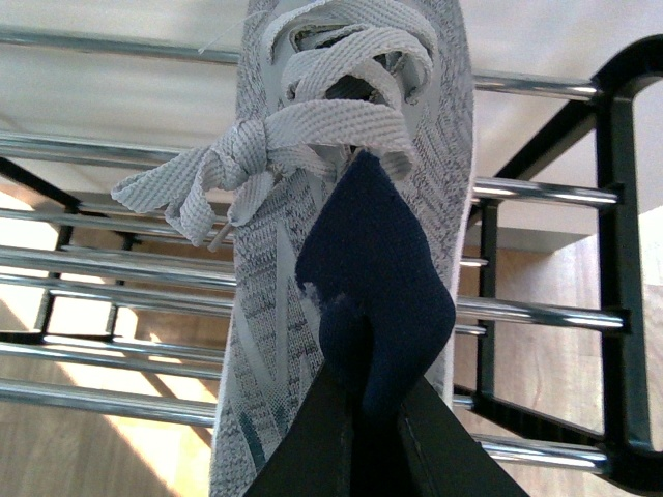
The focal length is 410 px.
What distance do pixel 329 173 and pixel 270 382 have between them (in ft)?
0.18

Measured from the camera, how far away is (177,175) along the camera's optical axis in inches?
4.01

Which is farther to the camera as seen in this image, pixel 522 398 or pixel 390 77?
pixel 522 398

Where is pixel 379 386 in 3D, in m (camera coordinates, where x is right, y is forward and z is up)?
(0.008, 0.068, -0.022)

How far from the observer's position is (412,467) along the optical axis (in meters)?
0.06

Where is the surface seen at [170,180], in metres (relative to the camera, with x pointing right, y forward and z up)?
(-0.040, 0.102, 0.018)

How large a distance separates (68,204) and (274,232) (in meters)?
0.51

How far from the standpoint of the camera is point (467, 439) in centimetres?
6.2

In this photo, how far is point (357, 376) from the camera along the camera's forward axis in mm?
71

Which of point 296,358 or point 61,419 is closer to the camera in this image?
point 296,358

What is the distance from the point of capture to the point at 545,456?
0.587 ft

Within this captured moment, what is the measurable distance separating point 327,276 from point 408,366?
2.0cm

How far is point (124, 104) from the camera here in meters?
0.34

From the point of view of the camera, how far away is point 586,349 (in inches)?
26.62

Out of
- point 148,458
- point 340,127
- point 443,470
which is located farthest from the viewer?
point 148,458

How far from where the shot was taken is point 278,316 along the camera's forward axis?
0.354 ft

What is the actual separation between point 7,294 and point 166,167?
798 mm

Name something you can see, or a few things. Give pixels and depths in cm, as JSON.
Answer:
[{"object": "rods", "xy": [539, 312], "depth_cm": 19.3}]
